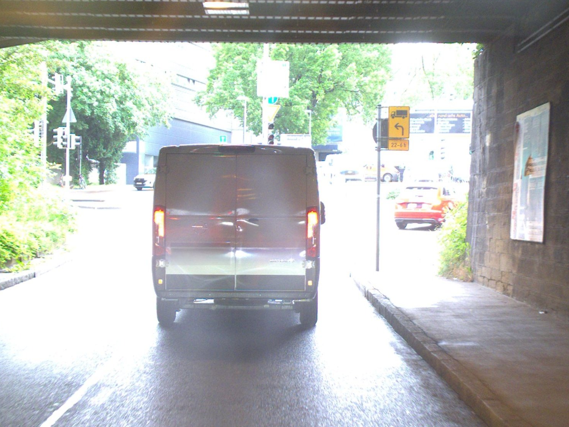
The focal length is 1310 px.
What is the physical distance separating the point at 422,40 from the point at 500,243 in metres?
3.92

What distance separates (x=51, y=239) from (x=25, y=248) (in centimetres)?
320

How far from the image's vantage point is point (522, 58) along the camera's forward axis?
20050 millimetres

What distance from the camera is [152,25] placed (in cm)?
2144

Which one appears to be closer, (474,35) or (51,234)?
(474,35)

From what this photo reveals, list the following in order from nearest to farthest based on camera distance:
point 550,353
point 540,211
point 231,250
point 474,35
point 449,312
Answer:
point 550,353 → point 231,250 → point 449,312 → point 540,211 → point 474,35

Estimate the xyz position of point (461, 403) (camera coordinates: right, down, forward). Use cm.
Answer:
(135, 144, 1002)

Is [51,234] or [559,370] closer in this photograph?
[559,370]

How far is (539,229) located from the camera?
17.8 metres

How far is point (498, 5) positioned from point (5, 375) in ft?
36.5

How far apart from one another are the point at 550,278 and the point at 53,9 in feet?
27.8

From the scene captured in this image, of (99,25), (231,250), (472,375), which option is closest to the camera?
(472,375)

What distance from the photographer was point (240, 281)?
1527 cm

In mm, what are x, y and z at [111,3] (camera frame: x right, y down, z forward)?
(-2617, -3148, 19868)

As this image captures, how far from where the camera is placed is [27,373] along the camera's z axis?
11.8 m

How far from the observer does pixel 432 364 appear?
12652 millimetres

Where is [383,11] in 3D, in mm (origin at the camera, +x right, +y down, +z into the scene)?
(1506, -3037, 19931)

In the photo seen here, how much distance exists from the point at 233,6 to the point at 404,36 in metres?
5.08

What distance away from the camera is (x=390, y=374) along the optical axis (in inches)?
465

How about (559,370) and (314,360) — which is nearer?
(559,370)

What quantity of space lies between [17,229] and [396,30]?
328 inches

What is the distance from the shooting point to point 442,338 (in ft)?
44.9

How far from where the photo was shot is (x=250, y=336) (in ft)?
50.0
